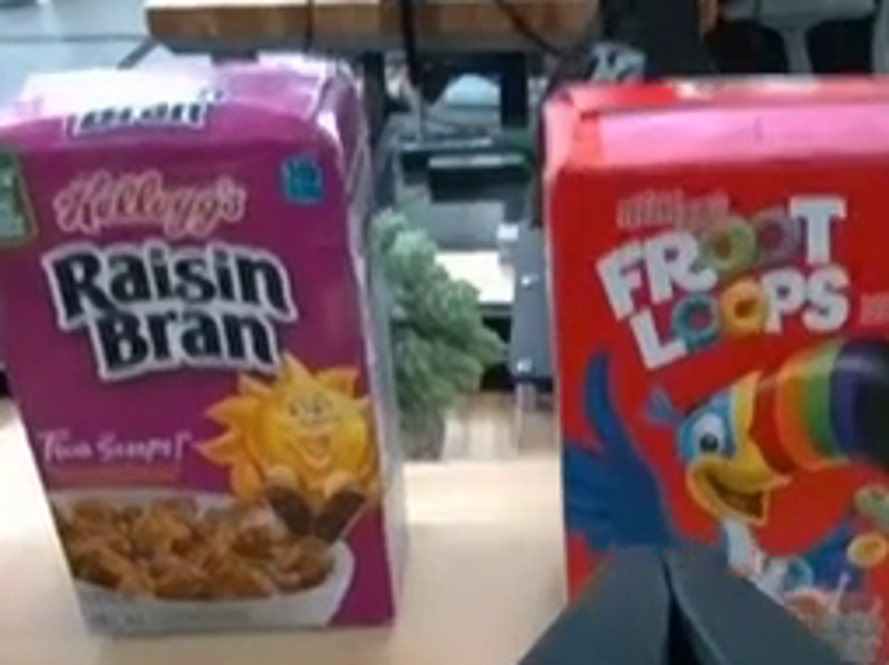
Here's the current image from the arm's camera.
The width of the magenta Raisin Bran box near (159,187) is 0.076 metres.
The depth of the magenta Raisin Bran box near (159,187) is 0.211 metres.
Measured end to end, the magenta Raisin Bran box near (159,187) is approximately 0.126 metres.
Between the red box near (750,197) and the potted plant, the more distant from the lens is the potted plant.
